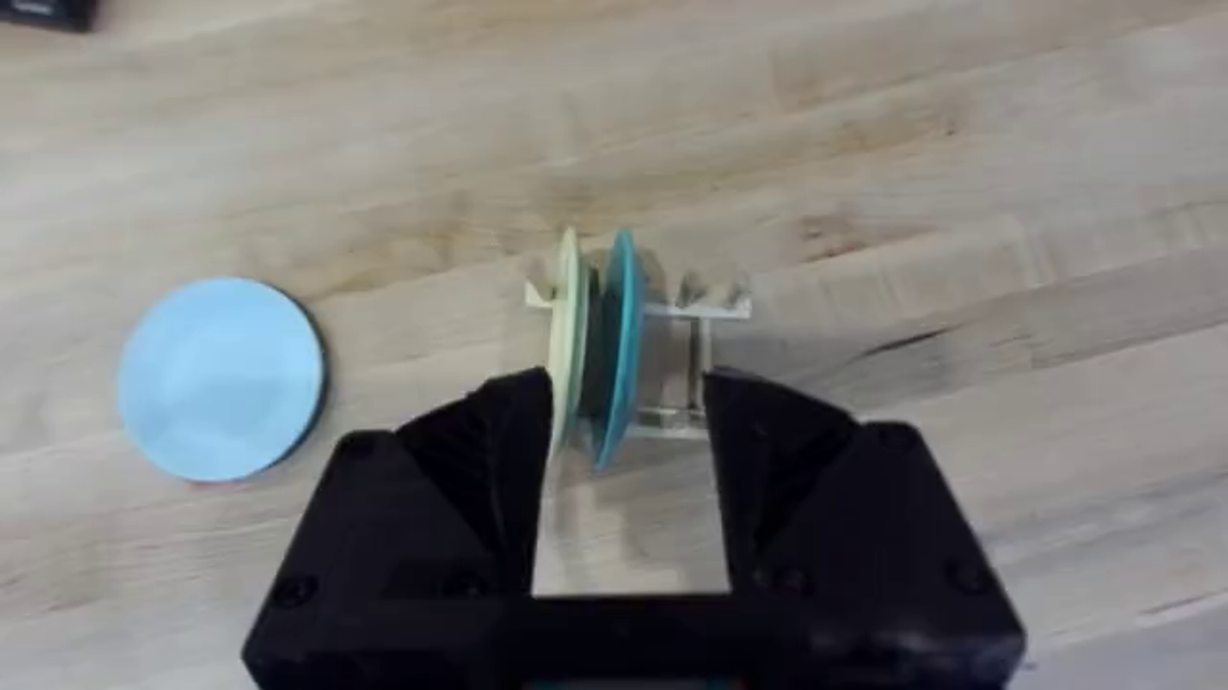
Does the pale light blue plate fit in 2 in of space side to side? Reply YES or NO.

NO

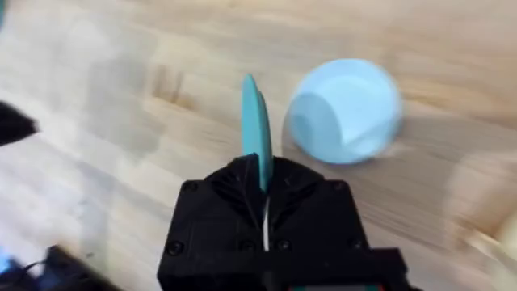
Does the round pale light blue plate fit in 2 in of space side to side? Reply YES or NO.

NO

